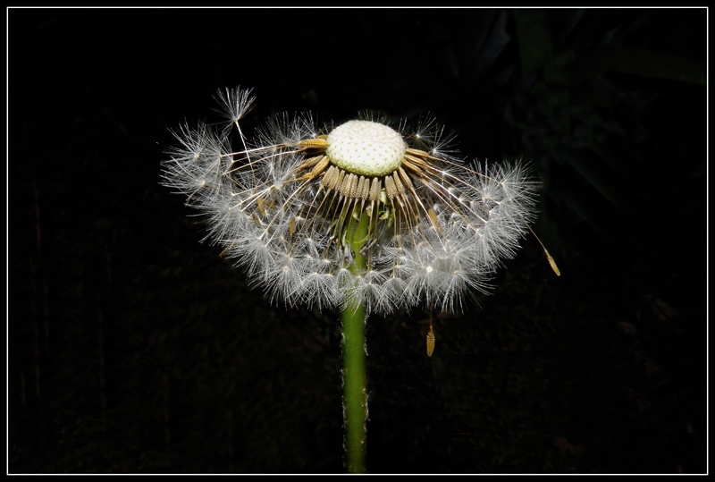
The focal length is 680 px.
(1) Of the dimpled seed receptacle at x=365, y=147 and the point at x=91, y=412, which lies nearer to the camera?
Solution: The dimpled seed receptacle at x=365, y=147, it seems.
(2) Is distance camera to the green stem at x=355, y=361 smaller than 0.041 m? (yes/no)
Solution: No
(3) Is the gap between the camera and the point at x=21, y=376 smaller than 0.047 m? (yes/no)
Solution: No
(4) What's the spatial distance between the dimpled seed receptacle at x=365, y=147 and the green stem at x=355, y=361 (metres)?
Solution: ~0.031 m
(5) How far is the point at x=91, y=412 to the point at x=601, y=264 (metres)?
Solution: Looks like 0.088 m.
